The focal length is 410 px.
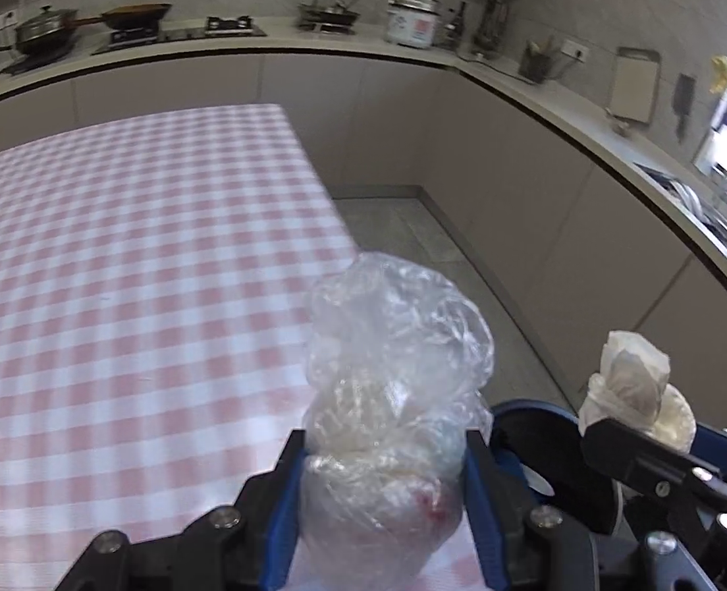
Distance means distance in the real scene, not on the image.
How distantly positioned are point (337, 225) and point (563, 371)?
1.274 m

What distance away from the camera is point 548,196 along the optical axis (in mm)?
1274

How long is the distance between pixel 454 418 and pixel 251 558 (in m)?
0.060

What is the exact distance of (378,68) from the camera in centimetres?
153.9

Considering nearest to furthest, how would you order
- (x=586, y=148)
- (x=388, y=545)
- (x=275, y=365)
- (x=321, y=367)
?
1. (x=388, y=545)
2. (x=321, y=367)
3. (x=275, y=365)
4. (x=586, y=148)

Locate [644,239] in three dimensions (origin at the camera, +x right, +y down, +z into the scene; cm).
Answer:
(79.1, -18.1, 93.8)

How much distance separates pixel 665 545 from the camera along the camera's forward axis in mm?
50

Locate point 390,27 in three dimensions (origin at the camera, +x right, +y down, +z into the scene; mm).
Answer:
(108, -1234, 1547)

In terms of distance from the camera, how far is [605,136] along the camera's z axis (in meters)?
1.163

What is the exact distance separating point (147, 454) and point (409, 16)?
1.874 m

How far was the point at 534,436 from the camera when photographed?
0.496m

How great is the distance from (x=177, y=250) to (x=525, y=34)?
2339 millimetres

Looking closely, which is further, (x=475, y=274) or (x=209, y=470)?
(x=475, y=274)

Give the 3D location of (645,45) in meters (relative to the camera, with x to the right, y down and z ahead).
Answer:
(1.189, -1.138, 1.177)

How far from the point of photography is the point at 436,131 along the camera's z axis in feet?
5.977

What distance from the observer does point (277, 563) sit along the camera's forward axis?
2.60 inches

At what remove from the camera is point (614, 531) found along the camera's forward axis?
345mm

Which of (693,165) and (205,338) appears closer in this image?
(205,338)

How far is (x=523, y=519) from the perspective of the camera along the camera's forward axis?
0.222ft

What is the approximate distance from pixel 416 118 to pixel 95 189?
5.598ft

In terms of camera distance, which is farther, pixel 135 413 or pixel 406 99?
pixel 406 99

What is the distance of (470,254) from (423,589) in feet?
5.652

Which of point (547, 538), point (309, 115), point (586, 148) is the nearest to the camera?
point (547, 538)
